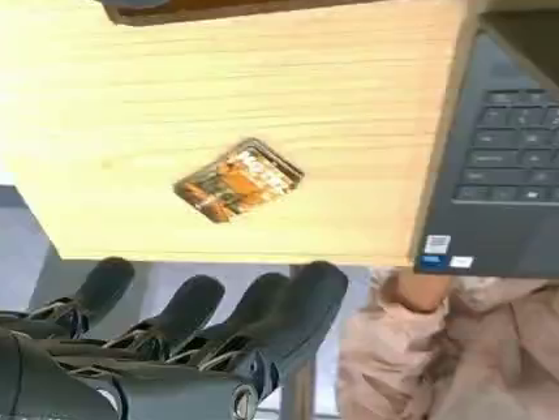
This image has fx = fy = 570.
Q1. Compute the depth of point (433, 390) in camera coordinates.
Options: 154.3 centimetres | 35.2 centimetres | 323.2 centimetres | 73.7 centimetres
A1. 73.7 centimetres

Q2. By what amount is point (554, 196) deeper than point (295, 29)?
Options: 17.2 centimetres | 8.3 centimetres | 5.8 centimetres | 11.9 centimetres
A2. 8.3 centimetres

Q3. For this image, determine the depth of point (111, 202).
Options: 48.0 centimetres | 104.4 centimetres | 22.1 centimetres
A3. 48.0 centimetres

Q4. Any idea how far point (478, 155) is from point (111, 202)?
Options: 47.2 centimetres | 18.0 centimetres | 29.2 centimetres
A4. 29.2 centimetres

